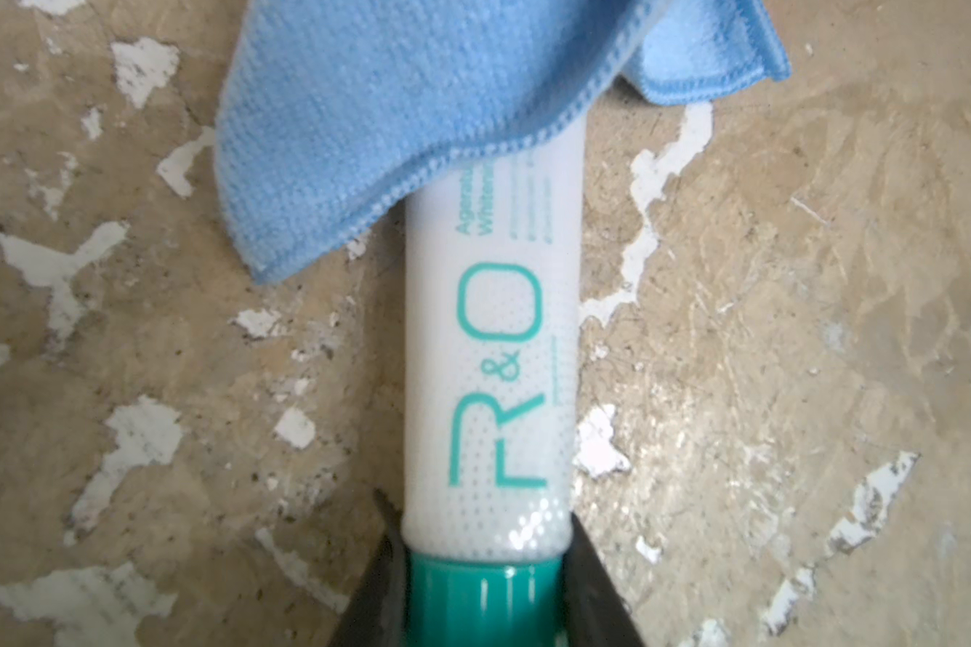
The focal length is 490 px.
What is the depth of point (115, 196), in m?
0.102
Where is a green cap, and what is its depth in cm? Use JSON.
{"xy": [486, 632], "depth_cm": 6.9}
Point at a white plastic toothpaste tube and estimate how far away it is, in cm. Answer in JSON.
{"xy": [496, 216], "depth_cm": 8.6}
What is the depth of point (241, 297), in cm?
10.3
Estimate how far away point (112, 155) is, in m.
0.104
